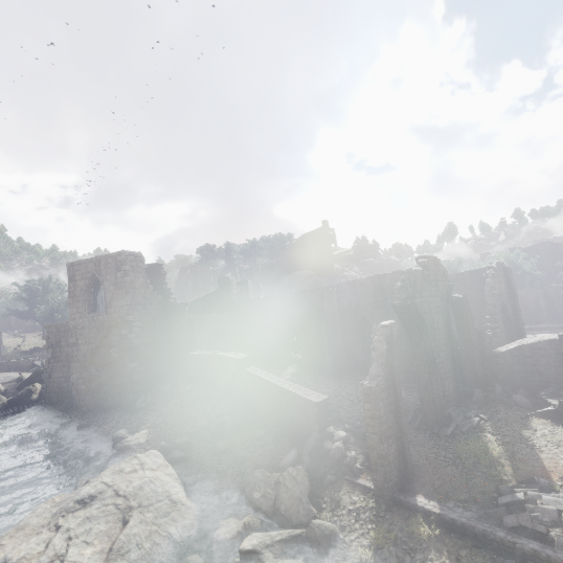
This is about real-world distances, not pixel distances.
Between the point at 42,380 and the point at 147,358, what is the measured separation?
14.6 m

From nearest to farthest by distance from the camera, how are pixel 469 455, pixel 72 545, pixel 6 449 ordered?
pixel 72 545, pixel 469 455, pixel 6 449

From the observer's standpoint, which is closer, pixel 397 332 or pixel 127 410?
pixel 397 332

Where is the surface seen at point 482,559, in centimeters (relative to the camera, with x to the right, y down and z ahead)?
(520, 717, 847)

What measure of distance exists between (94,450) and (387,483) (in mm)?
16947

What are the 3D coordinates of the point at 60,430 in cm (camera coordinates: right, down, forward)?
(-1489, 1010, 2360)

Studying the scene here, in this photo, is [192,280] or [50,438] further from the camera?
[192,280]

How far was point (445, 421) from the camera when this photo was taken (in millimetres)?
14105

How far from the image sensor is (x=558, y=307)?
38.5 metres

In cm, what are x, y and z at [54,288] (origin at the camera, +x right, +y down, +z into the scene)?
(-4338, 137, 6682)

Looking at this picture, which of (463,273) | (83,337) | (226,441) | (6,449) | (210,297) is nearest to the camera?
(226,441)

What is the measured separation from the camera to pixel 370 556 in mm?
9430

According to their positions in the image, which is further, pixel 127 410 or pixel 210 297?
pixel 210 297

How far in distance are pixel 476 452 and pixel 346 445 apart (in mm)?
4892

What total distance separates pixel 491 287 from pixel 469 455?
48.5ft

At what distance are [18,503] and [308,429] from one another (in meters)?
14.5

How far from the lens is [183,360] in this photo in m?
27.3

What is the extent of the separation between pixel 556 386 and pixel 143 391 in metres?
25.8

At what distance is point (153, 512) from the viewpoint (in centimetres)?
1199

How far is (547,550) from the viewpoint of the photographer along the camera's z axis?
780cm

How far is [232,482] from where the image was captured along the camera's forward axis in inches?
557

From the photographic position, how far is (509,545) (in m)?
8.34

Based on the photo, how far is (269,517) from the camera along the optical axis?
11.6 metres
